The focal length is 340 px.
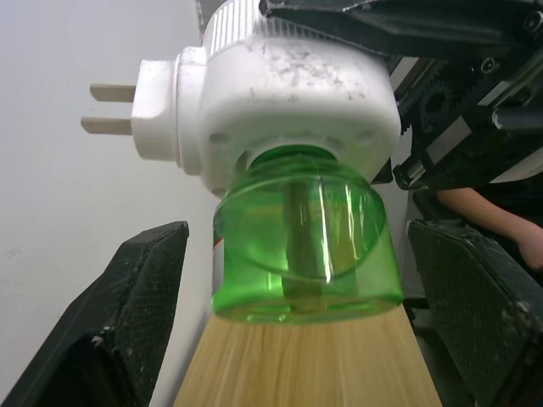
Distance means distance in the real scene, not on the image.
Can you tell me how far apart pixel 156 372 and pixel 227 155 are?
55mm

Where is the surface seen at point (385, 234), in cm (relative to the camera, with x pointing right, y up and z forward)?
(2.8, -0.8, 8.3)

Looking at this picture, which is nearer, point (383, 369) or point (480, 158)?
point (480, 158)

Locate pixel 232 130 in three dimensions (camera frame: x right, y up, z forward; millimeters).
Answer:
(-9, 17, 81)

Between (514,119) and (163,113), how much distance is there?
9.6 cm

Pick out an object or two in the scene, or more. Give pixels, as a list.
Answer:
- green liquid bottle (305, 246)

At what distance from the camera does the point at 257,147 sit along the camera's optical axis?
0.287 ft

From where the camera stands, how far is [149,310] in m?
0.07

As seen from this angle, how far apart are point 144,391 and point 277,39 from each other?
8.2cm

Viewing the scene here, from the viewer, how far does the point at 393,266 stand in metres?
0.08

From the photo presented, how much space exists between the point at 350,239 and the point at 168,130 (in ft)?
0.18

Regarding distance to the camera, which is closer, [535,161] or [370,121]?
[370,121]

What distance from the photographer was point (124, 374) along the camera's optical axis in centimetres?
6.0

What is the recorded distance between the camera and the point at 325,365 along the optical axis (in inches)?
15.86

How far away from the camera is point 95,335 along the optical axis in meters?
0.06

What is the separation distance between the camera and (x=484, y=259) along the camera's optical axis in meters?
0.07

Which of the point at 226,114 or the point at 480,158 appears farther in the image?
the point at 480,158

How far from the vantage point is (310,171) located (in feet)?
0.26
